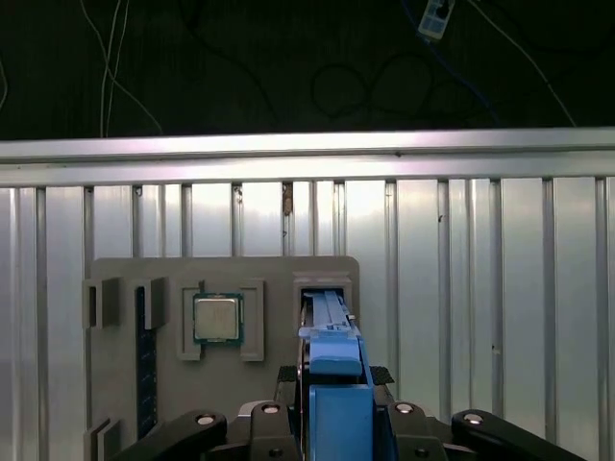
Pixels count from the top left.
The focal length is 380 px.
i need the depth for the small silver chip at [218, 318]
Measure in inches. 11 inches.
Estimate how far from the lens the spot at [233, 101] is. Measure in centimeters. 114 centimeters.
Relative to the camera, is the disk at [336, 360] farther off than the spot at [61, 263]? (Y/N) N.
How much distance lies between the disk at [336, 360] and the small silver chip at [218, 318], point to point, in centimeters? 17 centimeters.
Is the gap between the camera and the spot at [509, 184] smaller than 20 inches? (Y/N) Y.
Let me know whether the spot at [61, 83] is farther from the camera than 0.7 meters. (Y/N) Y.
